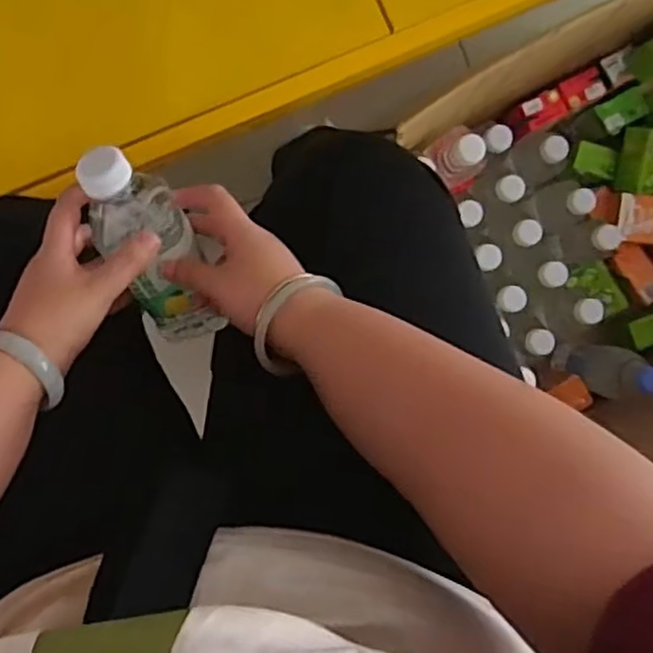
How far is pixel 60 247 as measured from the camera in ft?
1.398

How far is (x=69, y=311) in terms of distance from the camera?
1.332 feet

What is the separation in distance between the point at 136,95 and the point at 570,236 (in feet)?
2.039

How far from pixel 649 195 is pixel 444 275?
22.62 inches

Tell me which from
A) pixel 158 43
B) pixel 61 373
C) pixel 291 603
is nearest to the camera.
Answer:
pixel 291 603

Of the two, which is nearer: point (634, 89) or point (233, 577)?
point (233, 577)

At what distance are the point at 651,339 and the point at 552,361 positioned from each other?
135mm

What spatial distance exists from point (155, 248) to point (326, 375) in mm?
135

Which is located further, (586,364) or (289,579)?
(586,364)

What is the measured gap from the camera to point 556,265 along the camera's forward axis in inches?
34.97

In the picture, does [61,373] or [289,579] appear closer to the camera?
[289,579]

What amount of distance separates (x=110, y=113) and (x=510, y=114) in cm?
53.0

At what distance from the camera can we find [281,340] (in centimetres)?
40.7

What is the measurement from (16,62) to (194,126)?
17.6cm

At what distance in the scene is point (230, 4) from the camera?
677 mm

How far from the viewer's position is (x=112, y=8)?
2.066 ft

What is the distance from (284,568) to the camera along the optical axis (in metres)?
0.337

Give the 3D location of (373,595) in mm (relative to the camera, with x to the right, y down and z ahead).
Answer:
(22, 128, 344)

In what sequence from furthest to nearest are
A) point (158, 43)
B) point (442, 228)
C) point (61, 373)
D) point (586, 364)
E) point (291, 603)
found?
1. point (586, 364)
2. point (158, 43)
3. point (442, 228)
4. point (61, 373)
5. point (291, 603)

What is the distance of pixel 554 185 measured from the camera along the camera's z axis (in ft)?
3.271

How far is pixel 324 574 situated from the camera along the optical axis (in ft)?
1.126

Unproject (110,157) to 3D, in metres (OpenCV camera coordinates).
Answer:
(-0.131, -0.102, 0.412)

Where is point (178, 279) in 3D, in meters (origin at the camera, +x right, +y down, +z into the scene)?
(-0.097, -0.031, 0.449)
